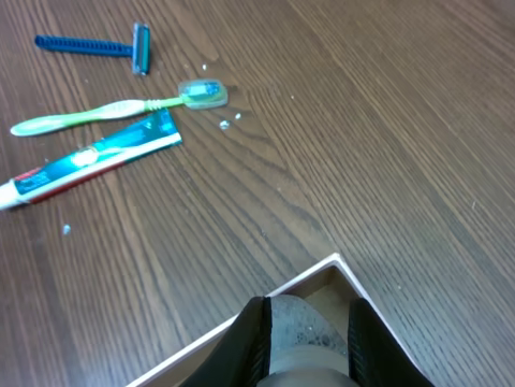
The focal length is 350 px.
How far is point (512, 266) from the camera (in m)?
0.253
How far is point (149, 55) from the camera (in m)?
0.328
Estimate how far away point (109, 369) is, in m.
0.236
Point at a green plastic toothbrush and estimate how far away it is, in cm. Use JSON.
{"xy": [202, 91], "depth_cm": 28.8}
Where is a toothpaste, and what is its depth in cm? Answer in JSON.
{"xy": [150, 134], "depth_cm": 28.8}
